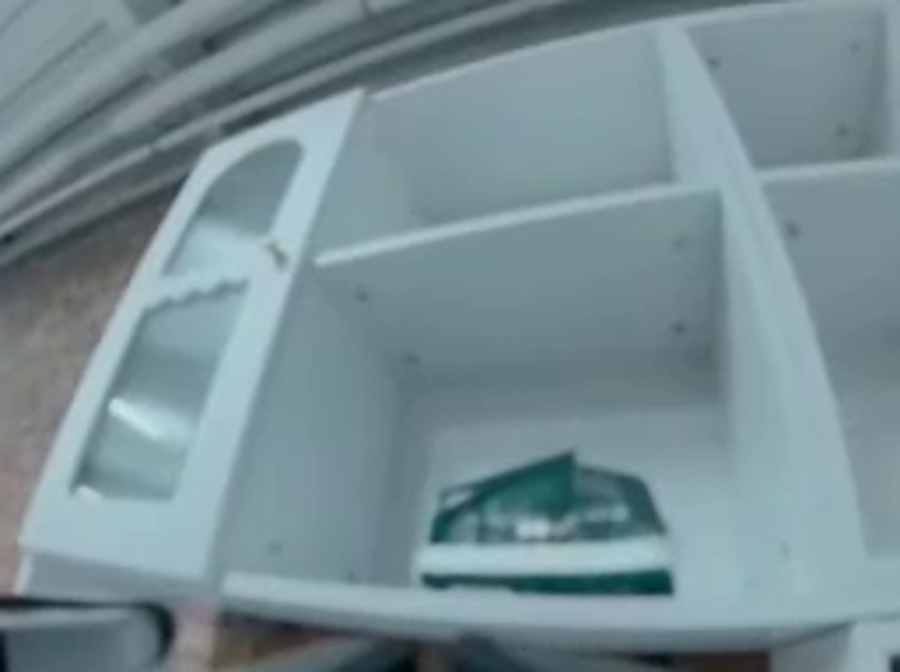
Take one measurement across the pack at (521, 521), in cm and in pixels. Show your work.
True size: about 15.1 cm
Opposite edges: (428, 521), (663, 521)
Apparent size = 663 - 428 = 235 px
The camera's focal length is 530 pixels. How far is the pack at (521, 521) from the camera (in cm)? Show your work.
Depth = focal length * true size / apparent size = 530 * 15.1 / 235 = 34.1 cm
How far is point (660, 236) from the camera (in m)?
0.422
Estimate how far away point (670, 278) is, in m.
0.461
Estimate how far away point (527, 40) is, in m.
1.201
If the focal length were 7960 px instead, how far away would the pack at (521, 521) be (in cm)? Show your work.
Depth = focal length * true size / apparent size = 7960 * 15.1 / 235 = 511.5 cm
